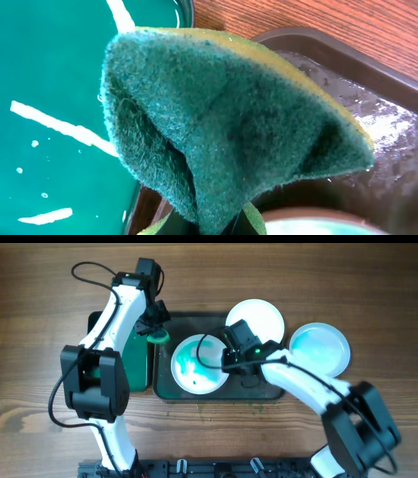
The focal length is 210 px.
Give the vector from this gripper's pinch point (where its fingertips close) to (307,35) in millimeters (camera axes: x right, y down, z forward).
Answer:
(58, -82, 27)

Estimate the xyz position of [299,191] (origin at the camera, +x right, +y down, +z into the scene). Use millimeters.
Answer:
(76, 61, 177)

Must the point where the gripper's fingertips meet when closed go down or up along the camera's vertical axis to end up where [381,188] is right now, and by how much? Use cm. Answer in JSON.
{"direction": "down", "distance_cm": 2.6}

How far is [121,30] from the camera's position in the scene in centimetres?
12.9

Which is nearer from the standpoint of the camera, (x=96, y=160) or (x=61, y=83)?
(x=61, y=83)

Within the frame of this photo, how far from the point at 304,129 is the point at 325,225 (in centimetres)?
16.3

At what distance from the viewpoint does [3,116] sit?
150 millimetres

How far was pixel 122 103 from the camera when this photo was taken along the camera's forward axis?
57 millimetres

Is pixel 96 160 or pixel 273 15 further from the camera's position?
pixel 96 160

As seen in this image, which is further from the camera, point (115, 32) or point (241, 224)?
point (115, 32)

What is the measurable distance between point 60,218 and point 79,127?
0.317 feet

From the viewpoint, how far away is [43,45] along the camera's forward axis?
0.435 ft

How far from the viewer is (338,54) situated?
13.0 centimetres

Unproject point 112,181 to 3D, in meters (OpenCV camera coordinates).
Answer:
(-0.079, 0.052, 0.171)

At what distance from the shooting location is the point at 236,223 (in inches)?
2.43

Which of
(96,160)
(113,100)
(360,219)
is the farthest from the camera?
(360,219)

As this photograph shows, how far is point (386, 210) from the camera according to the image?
0.188 meters

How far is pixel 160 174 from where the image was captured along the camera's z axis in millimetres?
63

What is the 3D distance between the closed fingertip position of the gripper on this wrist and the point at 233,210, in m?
0.036

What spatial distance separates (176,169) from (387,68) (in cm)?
14.9

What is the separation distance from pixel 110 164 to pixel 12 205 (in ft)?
0.328

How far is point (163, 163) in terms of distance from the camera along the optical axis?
0.206 feet

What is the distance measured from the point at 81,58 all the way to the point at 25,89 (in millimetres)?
47

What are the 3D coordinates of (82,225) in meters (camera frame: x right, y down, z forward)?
(-0.116, 0.098, 0.189)

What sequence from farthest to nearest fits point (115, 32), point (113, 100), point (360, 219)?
point (360, 219) → point (115, 32) → point (113, 100)

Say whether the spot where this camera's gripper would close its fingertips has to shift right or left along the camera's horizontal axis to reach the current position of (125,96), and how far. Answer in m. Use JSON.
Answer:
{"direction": "left", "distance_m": 0.021}

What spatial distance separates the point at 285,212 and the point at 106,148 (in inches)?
5.93
